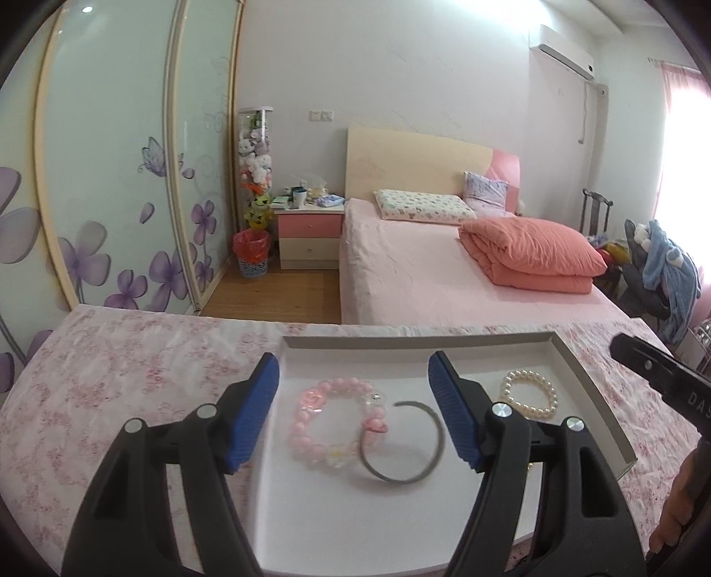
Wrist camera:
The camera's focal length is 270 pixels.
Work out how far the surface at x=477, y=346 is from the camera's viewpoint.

10.8 inches

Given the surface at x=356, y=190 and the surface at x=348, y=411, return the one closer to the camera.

the surface at x=348, y=411

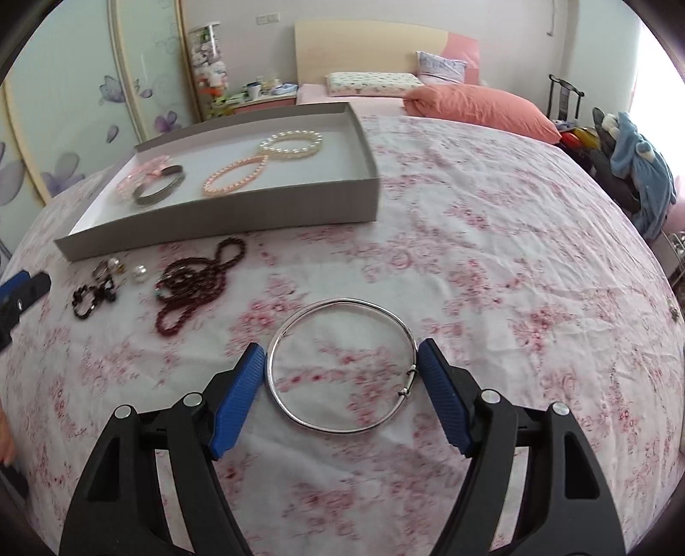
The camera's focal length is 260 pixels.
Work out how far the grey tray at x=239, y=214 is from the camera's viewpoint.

6.3 inches

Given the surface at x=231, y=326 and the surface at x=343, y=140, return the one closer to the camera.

the surface at x=231, y=326

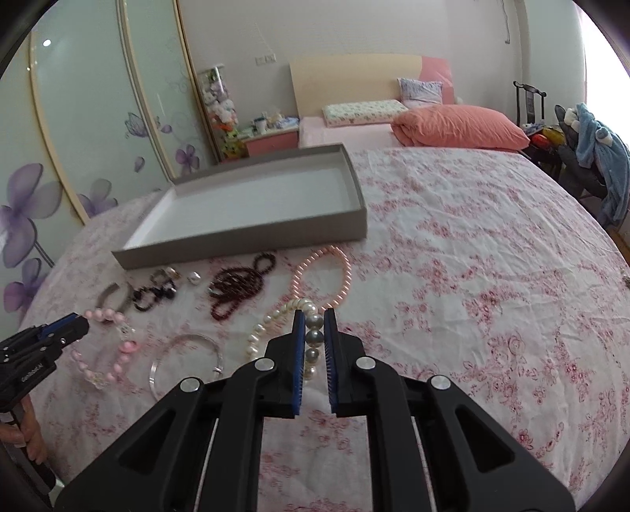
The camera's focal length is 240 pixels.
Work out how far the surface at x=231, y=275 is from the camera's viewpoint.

8.8 inches

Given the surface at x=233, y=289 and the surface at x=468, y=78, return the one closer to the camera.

the surface at x=233, y=289

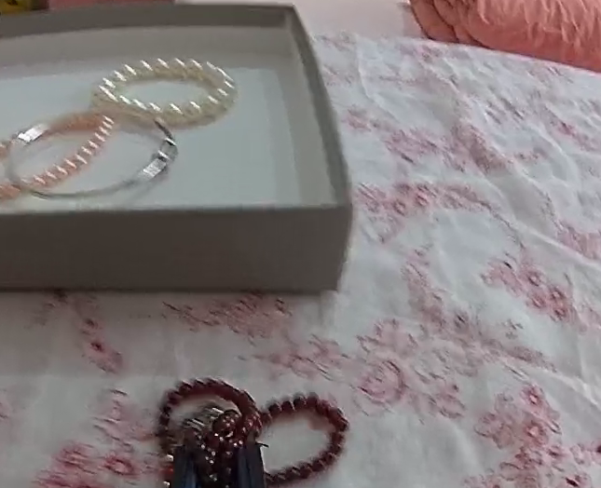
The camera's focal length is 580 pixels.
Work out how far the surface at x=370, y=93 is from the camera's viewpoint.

12.2 inches

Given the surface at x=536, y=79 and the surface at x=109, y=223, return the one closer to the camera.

the surface at x=109, y=223

